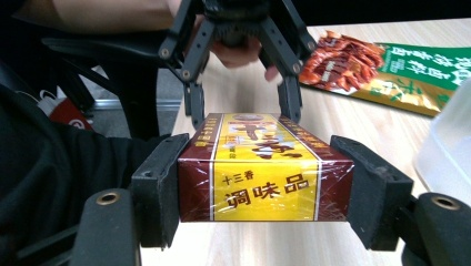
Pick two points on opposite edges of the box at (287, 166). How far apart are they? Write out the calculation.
Physical size ≈ 5.5 cm
Edge pixels: (179, 167), (352, 166)
Size in pixels = √((352 − 179)² + (167 − 166)²) = 173 px
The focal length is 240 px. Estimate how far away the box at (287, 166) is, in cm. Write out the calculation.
Depth = focal length × physical size ÷ size in pixels = 240 × 5.5 ÷ 173 = 7.6 cm
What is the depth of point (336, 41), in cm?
39.2
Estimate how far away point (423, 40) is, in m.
0.393
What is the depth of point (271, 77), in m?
0.220
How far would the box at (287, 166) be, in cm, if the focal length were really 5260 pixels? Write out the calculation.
Depth = focal length × physical size ÷ size in pixels = 5260 × 5.5 ÷ 173 = 167.2 cm
